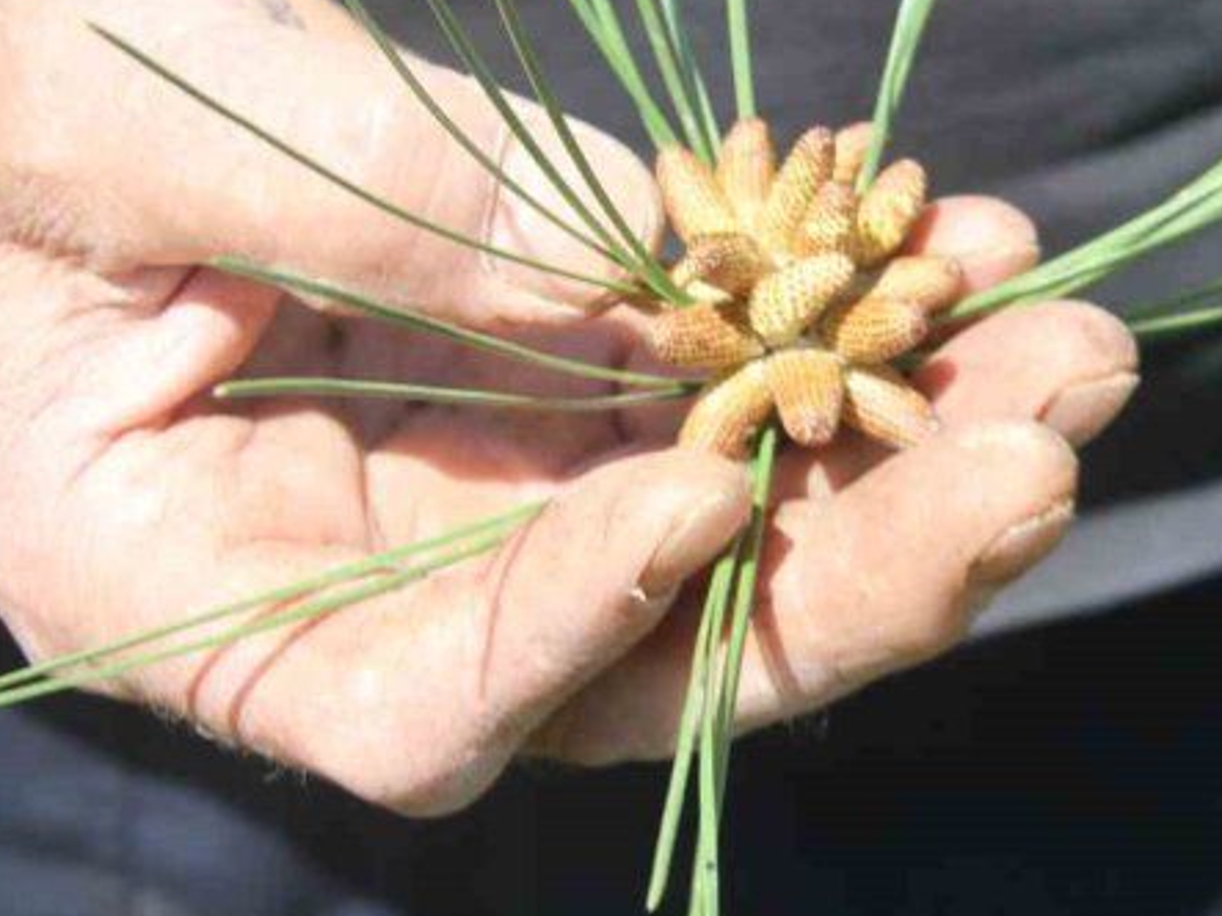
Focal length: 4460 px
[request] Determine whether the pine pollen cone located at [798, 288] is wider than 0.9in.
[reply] yes
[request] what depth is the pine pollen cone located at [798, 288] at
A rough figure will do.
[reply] 57cm
